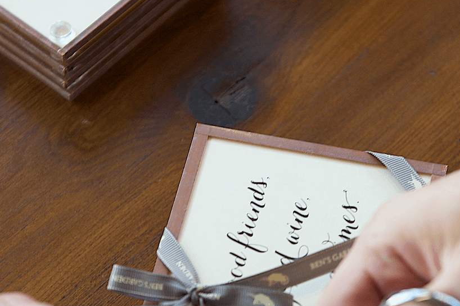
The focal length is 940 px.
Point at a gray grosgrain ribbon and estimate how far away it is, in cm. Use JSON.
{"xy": [244, 291], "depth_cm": 33.4}
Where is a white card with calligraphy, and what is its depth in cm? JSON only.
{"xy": [275, 211], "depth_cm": 35.6}
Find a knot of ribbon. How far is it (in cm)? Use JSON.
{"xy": [192, 287], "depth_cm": 33.6}
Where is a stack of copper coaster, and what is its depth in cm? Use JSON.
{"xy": [187, 211], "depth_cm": 35.4}
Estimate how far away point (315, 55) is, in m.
0.408
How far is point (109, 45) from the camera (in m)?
0.389
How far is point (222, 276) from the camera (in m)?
0.346
